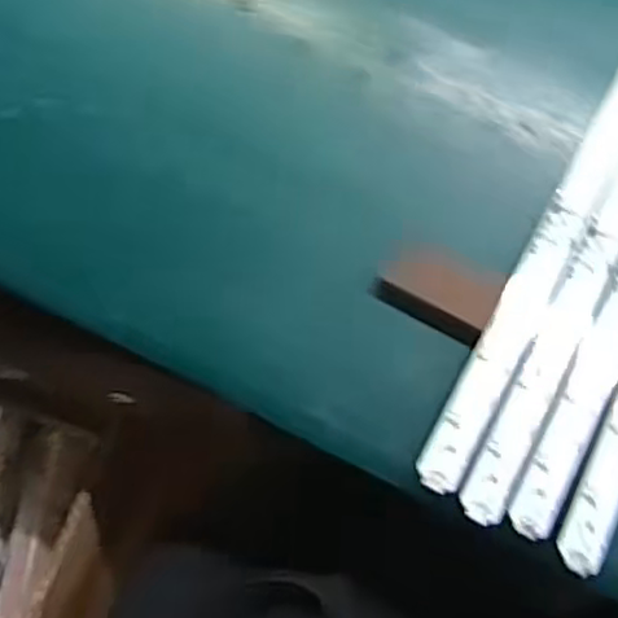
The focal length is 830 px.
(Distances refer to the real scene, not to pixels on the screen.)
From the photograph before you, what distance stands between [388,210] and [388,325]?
59mm

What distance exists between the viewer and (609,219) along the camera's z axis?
400 millimetres

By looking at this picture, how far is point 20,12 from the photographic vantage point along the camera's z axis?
47.8cm

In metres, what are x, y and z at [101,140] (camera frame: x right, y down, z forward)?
(-0.112, -0.093, 0.466)

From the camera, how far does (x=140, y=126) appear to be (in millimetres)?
463

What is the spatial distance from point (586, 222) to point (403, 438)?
0.138 metres

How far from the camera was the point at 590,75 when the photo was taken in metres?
0.419

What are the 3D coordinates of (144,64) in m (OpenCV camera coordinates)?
(-0.092, -0.138, 0.466)

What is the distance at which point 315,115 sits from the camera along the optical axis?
17.46 inches

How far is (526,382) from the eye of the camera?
38.5cm

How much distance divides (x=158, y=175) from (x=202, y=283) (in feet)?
0.214

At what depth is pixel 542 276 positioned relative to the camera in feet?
1.299

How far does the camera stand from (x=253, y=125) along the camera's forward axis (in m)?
0.450

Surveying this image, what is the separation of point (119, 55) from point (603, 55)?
27.0cm

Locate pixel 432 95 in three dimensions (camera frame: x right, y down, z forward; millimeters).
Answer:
(67, -117, 439)

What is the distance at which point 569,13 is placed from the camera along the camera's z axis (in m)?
0.427

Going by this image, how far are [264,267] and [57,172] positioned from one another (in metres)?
0.127
